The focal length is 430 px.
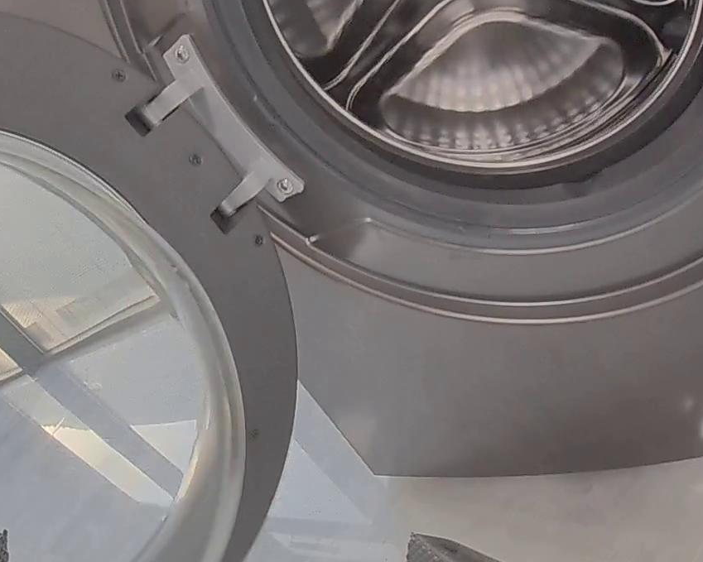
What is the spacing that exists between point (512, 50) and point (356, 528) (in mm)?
595

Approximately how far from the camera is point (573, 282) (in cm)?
30.5

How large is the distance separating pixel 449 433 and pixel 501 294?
0.18 meters

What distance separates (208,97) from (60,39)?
10.3cm

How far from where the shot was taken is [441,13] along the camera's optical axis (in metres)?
0.46

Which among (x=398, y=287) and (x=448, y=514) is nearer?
(x=398, y=287)

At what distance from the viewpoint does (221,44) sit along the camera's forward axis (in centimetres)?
24.3

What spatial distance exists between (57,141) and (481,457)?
1.581ft

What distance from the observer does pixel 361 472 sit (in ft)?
1.90

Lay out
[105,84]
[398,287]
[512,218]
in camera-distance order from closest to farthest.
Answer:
1. [105,84]
2. [512,218]
3. [398,287]

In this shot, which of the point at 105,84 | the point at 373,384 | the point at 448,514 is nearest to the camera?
the point at 105,84

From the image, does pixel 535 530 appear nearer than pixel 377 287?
No

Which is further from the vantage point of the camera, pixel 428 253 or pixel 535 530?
pixel 535 530

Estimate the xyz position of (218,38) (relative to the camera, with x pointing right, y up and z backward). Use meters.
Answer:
(-0.073, 0.153, -0.241)

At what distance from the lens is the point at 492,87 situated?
1.654 ft

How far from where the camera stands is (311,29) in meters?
0.50

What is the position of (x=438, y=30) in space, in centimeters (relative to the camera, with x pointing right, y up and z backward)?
(11.3, 28.1, -47.5)

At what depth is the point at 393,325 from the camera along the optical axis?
36.2 cm

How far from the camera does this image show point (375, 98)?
549 mm

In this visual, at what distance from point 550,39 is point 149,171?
18.21 inches

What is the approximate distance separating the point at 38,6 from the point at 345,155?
24.6cm

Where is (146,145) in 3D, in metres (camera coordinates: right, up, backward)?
(-0.114, 0.083, -0.226)

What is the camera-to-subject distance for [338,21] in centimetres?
48.9
